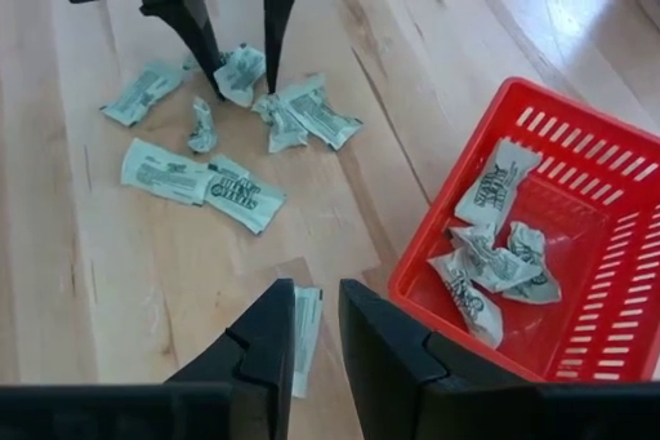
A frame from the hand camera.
Q1. Looking at the picture, is the red basket at (610, 192) to the right or to the left of the fingertips?
A1. right

Q2. right or left: where does the pale green-and-white packet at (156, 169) have to go to get to the red basket at (610, 192)?
A2. right

